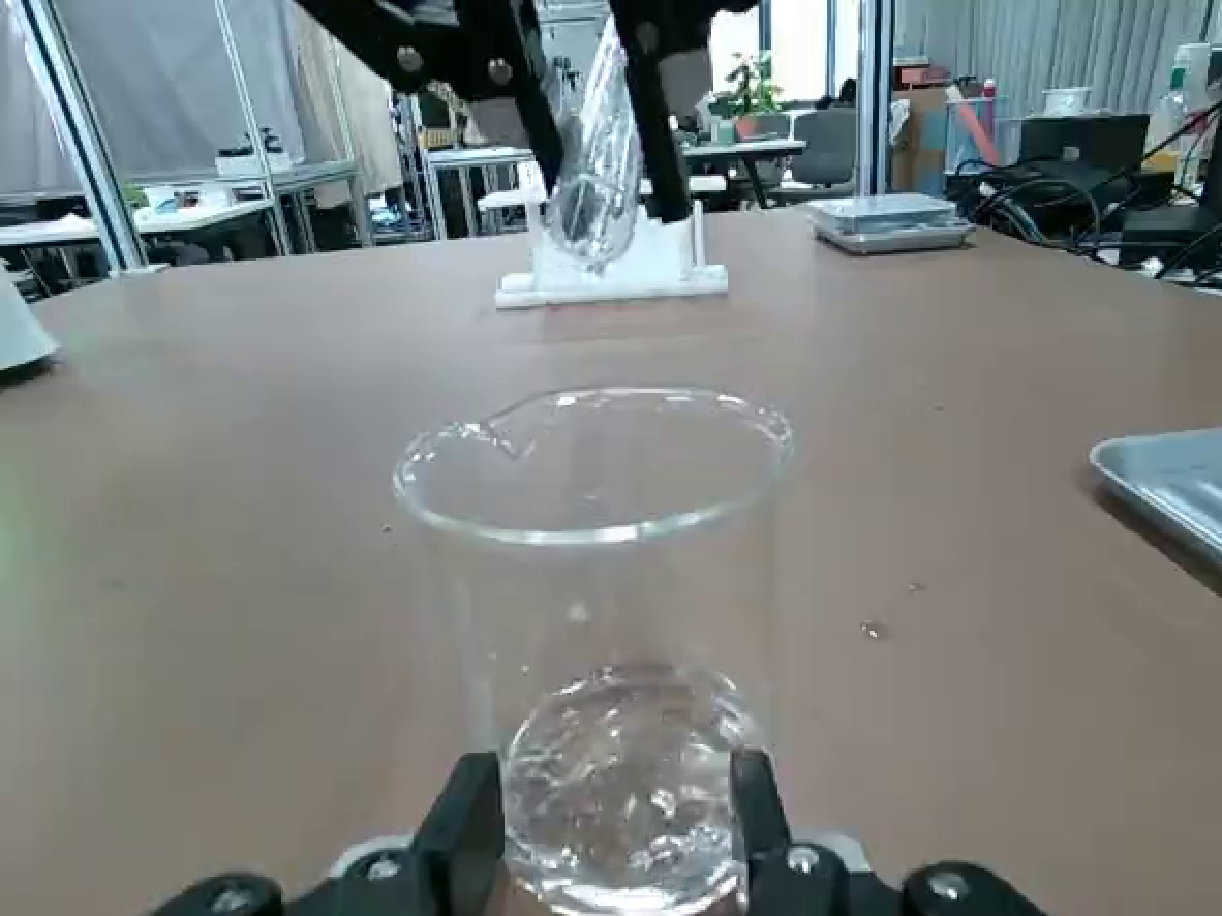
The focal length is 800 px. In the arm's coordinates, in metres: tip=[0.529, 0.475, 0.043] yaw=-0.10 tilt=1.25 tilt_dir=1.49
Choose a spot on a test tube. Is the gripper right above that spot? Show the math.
Test tube: pixel (594, 197)
Going straight down, the gripper lands at: (633, 887)
Error right in the picture: about -0.011 m
Error up in the picture: about 0.194 m
Picture right, in the arm's axes = (cos(yaw), sin(yaw)) = (cos(-0.10), sin(-0.10)) = (0.995, -0.100)
Picture up, in the arm's axes = (-sin(yaw), cos(yaw)) = (0.100, 0.995)
Move = error right * picture right + error up * picture up = -0.011 * (0.995, -0.100) + 0.194 * (0.100, 0.995) = (0.008, 0.194) m
Goal = tip + move = (0.529, 0.475) + (0.008, 0.194) = (0.537, 0.669) m
Distance to move = sqrt(0.008^2 + 0.194^2) = 0.194 m
Lined up (within 0.02 m)? 0.194 >= 0.02, so no
